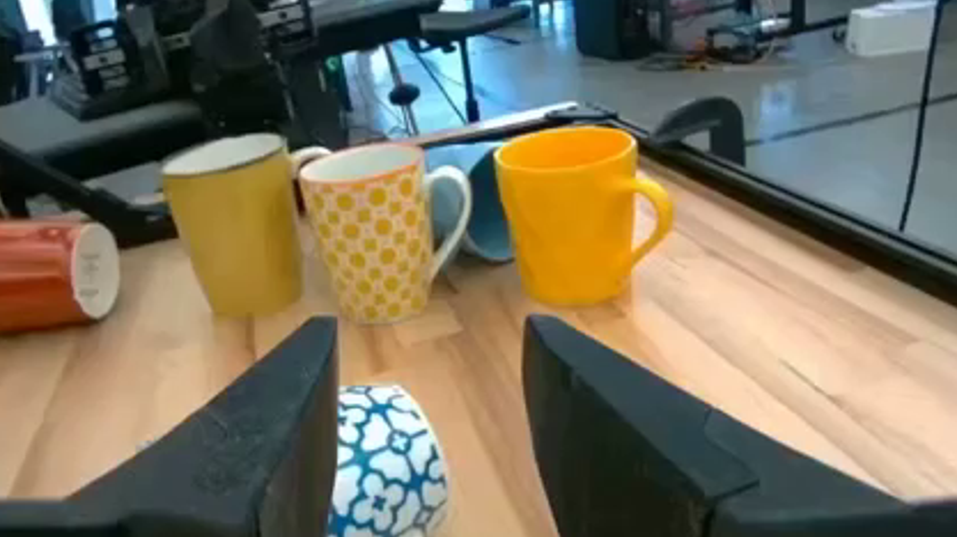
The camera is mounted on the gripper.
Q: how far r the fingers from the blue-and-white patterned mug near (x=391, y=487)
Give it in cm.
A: 18.5
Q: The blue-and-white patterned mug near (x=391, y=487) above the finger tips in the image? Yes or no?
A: No.
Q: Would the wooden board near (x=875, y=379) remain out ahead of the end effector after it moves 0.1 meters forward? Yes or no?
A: Yes.
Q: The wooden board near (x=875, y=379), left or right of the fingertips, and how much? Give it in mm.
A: right 239
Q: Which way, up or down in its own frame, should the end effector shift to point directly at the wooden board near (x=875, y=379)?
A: down
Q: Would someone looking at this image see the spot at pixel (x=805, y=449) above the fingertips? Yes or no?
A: No.
